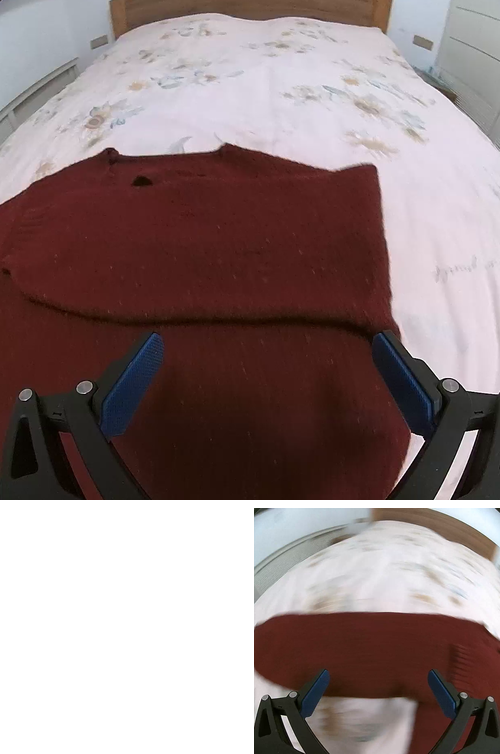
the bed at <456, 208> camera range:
9.8 inches
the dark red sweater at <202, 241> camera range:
8.2 inches
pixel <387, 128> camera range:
13.9 inches
